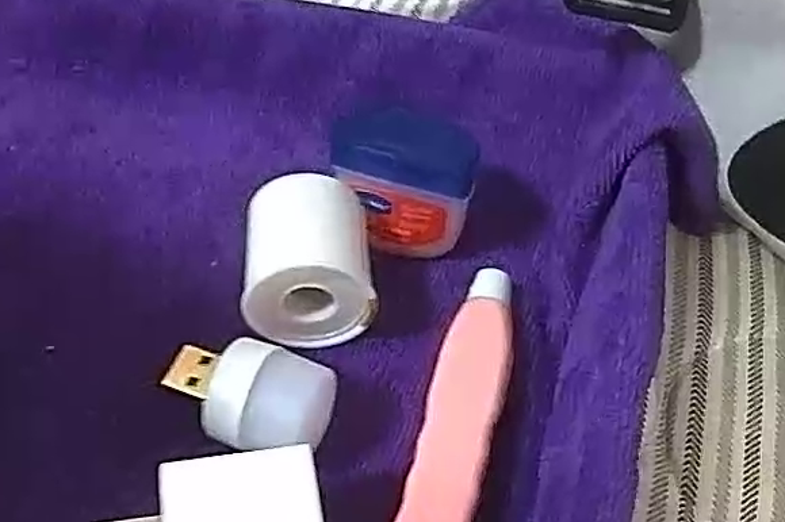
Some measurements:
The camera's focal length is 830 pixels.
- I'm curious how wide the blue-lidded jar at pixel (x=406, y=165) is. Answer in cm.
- Around 3.4 centimetres, I'd say.
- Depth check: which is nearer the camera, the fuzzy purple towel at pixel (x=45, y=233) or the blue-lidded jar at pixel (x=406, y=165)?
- Should be the blue-lidded jar.
